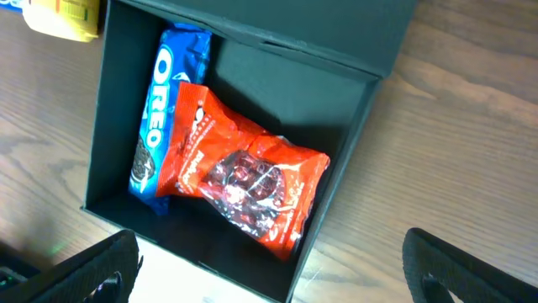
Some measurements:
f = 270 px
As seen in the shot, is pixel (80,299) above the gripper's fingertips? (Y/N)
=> N
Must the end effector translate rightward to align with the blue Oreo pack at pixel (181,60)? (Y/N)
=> N
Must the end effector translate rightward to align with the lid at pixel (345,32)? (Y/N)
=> Y
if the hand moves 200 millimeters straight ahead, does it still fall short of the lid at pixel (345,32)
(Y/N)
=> N
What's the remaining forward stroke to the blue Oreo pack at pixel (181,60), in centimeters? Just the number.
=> 17.1
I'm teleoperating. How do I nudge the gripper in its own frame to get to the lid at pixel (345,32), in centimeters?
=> right 4.6, up 6.8 and forward 10.4
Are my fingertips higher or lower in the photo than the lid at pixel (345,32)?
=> lower
